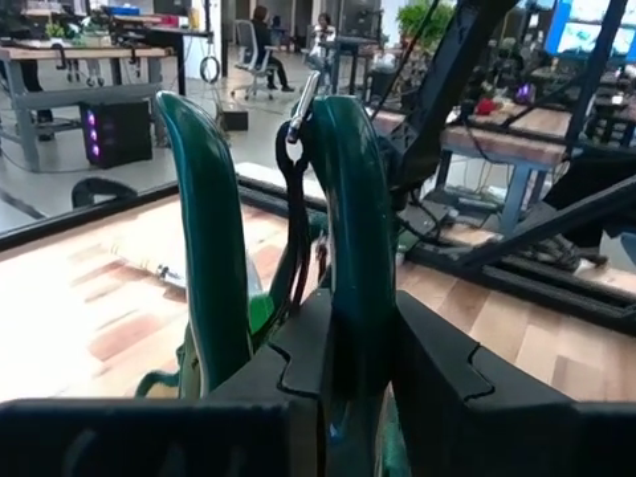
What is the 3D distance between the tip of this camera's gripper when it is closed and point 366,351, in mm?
21

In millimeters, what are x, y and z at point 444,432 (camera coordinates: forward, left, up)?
(64, -19, -29)

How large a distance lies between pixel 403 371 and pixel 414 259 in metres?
0.540

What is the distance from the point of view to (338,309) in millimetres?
92

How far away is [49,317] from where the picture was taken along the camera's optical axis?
0.453 m

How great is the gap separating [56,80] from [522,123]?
369.9 centimetres

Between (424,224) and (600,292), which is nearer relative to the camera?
(600,292)

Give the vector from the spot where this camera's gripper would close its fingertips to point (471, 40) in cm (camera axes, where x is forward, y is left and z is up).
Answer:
(36.4, -15.9, 23.9)

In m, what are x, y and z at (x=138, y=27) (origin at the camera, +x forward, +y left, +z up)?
(3.735, 1.567, 1.844)

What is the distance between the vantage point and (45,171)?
3319 millimetres

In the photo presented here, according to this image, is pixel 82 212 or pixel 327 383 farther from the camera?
pixel 82 212

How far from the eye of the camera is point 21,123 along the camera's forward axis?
128.46 inches

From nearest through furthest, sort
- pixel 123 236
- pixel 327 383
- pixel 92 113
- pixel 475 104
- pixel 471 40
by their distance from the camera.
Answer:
pixel 327 383 → pixel 471 40 → pixel 123 236 → pixel 475 104 → pixel 92 113

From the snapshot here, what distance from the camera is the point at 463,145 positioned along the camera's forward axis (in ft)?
4.862

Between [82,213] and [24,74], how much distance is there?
11.283ft

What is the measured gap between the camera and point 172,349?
0.432m

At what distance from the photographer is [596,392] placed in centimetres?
40.5

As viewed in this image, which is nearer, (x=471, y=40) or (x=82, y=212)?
(x=471, y=40)

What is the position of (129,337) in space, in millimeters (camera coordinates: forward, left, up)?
(441, 195, -102)

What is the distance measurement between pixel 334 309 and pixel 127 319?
434 mm

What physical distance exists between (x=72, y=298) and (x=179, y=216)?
0.830 feet

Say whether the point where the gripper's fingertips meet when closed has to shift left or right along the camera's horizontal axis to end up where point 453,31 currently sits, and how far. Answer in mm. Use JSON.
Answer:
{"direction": "right", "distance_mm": 143}

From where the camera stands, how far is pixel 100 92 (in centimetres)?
353.6

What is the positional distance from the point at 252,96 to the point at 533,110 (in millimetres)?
3997

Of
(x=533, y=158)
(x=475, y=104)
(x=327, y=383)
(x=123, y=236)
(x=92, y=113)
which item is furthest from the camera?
(x=92, y=113)

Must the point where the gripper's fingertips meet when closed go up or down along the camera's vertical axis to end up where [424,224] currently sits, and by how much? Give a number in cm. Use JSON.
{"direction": "up", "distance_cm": 4.1}

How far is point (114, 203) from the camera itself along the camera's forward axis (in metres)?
0.688
